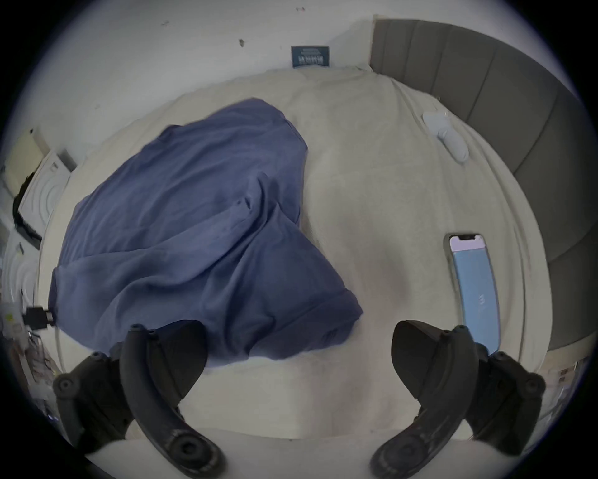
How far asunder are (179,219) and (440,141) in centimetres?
41.4

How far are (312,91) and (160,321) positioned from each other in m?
0.483

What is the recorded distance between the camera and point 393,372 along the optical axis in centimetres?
10.3

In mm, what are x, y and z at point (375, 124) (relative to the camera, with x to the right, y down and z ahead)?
(121, -182, 225)

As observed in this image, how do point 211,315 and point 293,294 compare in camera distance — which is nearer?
point 293,294

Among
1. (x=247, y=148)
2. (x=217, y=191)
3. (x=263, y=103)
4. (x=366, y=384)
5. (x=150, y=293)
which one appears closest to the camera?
(x=366, y=384)

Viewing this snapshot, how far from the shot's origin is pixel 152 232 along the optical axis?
0.166 metres

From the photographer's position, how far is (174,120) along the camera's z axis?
31.7 centimetres

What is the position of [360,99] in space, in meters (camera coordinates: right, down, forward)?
(0.126, -0.286, 0.273)

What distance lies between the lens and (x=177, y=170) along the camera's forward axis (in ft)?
0.666

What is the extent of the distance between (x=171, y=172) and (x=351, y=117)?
29.2 cm

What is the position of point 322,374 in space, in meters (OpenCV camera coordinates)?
(0.018, 0.102, 0.108)

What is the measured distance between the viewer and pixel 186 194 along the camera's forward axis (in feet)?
0.603

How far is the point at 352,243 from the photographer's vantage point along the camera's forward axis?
150mm

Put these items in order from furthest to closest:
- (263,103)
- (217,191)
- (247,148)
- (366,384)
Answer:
(263,103), (247,148), (217,191), (366,384)

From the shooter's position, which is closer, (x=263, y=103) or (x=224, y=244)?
(x=224, y=244)

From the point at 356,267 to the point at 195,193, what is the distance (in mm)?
192

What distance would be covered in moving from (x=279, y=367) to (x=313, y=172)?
18.7 cm

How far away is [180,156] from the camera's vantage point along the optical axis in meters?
0.206

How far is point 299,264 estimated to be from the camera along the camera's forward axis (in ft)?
0.462

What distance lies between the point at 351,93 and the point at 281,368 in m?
0.473

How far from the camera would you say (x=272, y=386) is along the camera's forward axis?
0.105 m

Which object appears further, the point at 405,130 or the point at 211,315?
the point at 405,130
